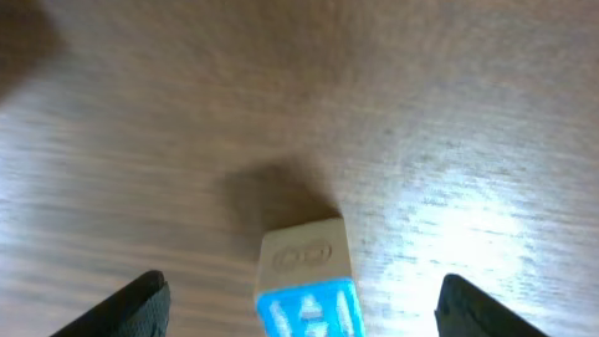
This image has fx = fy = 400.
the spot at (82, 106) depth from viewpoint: 127 mm
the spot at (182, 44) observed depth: 118 mm
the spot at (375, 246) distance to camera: 152 mm
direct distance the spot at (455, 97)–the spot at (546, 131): 34 mm
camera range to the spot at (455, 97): 125 mm
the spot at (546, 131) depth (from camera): 130 mm
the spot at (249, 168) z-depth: 137 mm
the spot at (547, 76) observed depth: 122 mm
